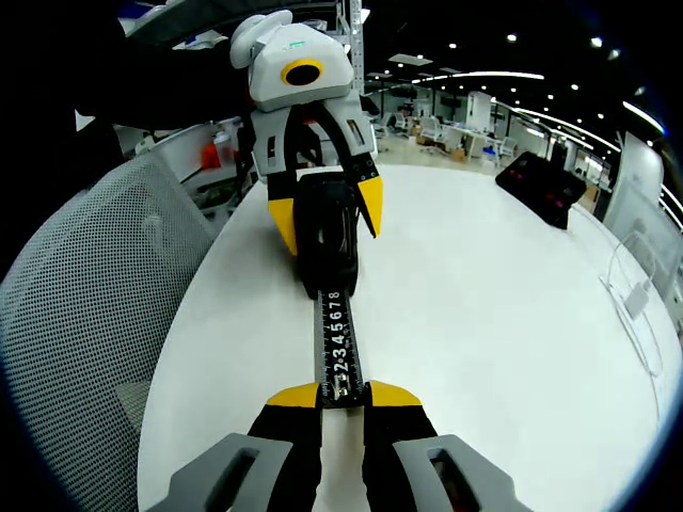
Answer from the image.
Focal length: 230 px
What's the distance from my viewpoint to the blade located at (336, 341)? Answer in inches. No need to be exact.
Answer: Around 5 inches.
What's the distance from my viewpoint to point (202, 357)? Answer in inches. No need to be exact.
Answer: Around 5 inches.
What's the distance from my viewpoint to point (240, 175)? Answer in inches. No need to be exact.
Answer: Around 39 inches.
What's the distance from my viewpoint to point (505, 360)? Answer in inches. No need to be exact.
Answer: Around 5 inches.
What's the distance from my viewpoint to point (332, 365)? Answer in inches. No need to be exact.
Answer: Around 5 inches.
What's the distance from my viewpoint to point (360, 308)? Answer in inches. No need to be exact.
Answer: Around 7 inches.
